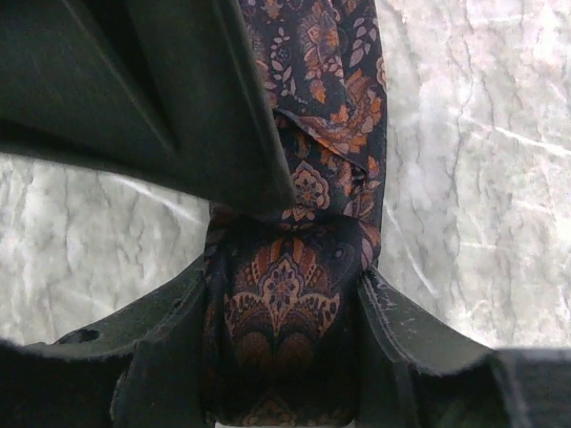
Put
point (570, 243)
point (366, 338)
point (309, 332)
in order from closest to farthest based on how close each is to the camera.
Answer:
point (366, 338)
point (309, 332)
point (570, 243)

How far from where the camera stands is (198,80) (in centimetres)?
8.3

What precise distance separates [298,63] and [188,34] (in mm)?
53

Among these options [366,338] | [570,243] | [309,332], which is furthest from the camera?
[570,243]

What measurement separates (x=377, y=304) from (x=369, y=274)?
0.022 meters

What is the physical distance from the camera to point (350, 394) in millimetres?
115

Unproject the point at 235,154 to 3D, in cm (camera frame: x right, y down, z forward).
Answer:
(-1.0, -1.3, 9.6)

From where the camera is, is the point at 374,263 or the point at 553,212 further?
the point at 553,212

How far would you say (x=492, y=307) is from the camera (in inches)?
5.81

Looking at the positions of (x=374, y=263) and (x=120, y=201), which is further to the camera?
(x=120, y=201)

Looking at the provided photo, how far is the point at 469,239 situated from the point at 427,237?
0.014 m

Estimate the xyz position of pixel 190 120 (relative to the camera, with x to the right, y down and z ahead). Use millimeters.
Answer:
(-18, -18, 90)

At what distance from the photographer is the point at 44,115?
88mm

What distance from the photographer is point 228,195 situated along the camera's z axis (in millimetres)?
106

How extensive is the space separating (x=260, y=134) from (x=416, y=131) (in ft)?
0.278

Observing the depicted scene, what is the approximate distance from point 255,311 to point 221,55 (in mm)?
61

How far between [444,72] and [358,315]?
101 mm

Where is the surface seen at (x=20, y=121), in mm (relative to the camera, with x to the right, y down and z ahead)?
(-50, -18, 88)

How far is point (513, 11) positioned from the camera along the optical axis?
0.163m

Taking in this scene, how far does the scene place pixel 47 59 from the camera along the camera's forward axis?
0.078 metres

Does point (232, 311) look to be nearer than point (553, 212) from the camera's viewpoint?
Yes

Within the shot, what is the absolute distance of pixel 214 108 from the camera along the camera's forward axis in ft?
0.288

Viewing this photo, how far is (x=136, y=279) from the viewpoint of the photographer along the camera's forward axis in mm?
160
